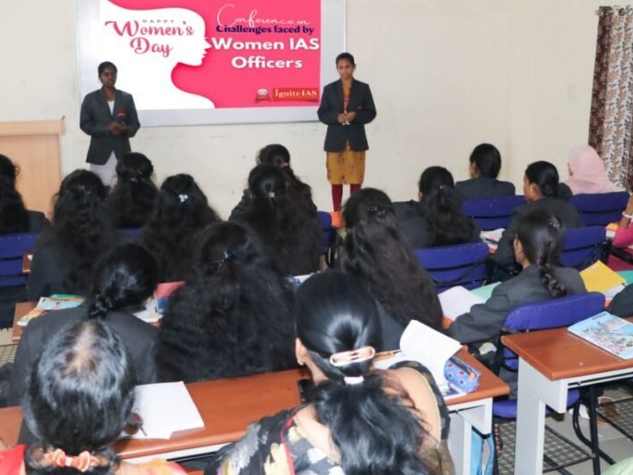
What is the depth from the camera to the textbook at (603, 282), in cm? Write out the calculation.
Edges: (586, 267), (616, 294)
Real size parallel to the image plane ≈ 18.1 cm
Apparent size = √((616 - 586)² + (294 - 267)²) = 40 px
Focal length ≈ 790 px
Distance from the camera = focal length · real size / apparent size = 790 · 18.1 / 40 = 357.5 cm
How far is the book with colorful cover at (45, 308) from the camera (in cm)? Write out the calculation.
Edges: (16, 323), (84, 298)
Real size parallel to the image plane ≈ 27.2 cm
Apparent size = √((84 - 16)² + (323 - 298)²) = 72 px
Distance from the camera = focal length · real size / apparent size = 790 · 27.2 / 72 = 298.4 cm
